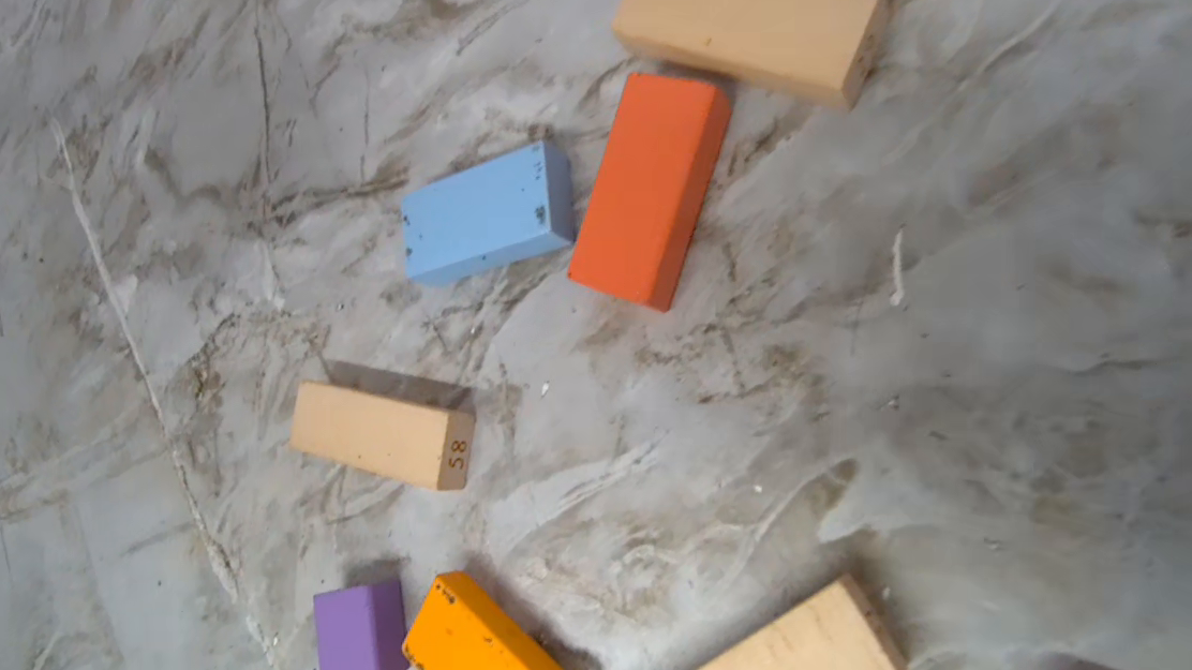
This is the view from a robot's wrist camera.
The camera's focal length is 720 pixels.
To reach the blue block @ (491, 217) in this image, which way should the purple cube @ (356, 613) go vertically?

Up

The purple cube @ (356, 613) stays where it is. Does the orange block @ (662, 149) need to be moved left or right to reach it?

Left

Would a finger opening of 2 cm be too small for the blue block @ (491, 217)? (yes/no)

Yes

